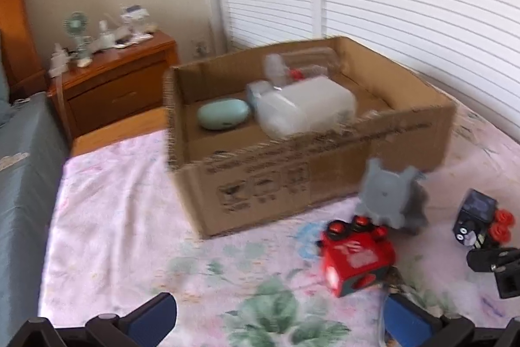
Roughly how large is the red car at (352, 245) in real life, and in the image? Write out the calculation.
Physical span ≈ 5.0 cm
Edge pixels: (343, 221), (367, 286)
Span in pixels = sqrt((367 - 343)^2 + (286 - 221)^2) = 69 px
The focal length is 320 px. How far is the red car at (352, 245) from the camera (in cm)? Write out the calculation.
Depth = focal length * physical span / span in pixels = 320 * 5.0 / 69 = 23.2 cm
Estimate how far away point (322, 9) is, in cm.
71.6
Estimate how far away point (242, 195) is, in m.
0.24
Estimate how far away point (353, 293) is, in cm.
22.4
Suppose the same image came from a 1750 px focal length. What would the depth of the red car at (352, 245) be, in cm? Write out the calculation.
Depth = focal length * physical span / span in pixels = 1750 * 5.0 / 69 = 126.8 cm
